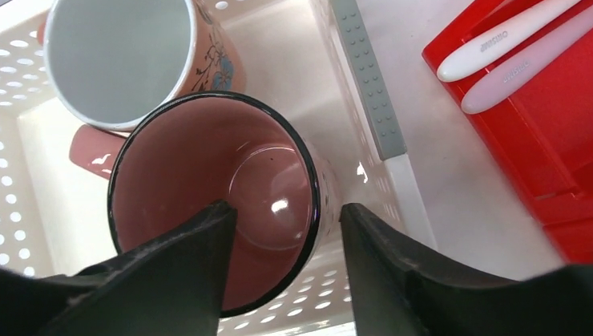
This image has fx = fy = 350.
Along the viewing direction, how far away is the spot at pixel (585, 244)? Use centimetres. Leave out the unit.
17.4
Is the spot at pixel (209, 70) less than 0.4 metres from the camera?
Yes
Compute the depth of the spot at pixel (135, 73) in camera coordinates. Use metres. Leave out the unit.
0.173
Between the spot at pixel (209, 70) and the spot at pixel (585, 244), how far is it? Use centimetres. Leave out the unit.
20.5
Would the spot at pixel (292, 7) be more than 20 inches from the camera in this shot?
No
